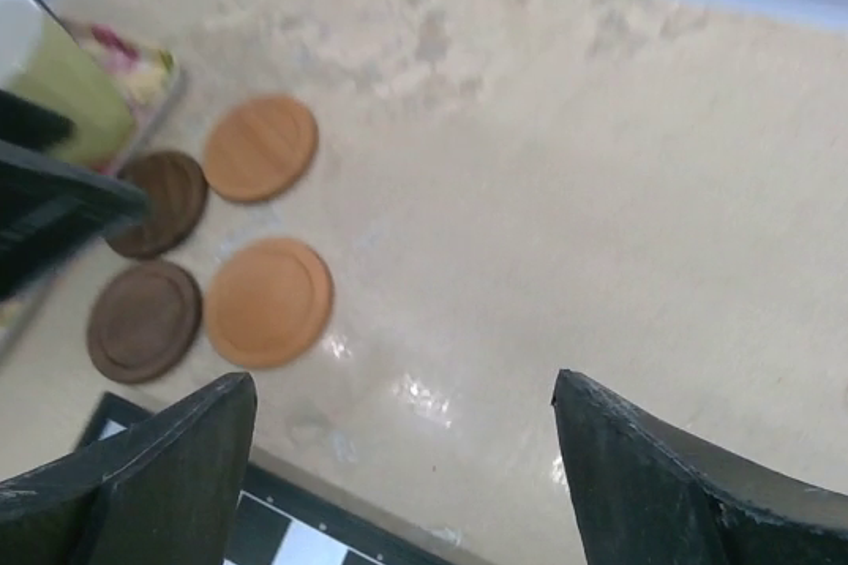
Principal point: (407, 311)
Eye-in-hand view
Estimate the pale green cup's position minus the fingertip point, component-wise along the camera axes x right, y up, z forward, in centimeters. (-26.9, 20.0, 26.3)
